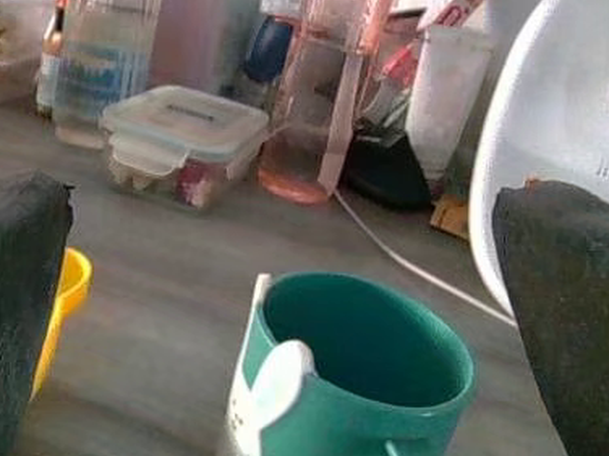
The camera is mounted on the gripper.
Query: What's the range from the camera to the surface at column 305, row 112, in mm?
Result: approximately 556 millimetres
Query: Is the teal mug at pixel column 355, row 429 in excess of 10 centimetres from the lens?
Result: yes
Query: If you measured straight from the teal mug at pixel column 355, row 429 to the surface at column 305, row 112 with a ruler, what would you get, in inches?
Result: approximately 14.9 inches
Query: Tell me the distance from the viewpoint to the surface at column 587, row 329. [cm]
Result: approximately 8.3 centimetres
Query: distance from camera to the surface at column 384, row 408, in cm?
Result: approximately 20.8 centimetres
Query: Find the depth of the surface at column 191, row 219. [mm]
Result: approximately 491 millimetres
